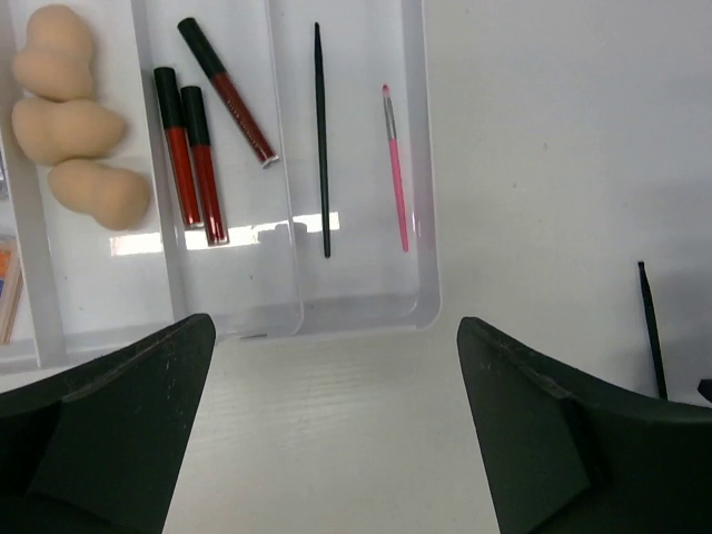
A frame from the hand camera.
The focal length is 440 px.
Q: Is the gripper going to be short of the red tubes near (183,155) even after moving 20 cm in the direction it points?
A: No.
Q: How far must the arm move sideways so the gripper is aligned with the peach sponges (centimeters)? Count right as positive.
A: -15.8
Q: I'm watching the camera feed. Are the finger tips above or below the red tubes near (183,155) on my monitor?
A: Below.
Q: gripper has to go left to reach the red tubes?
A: Yes.
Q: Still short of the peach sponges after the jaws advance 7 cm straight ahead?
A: Yes.
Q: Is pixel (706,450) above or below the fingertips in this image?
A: Below.
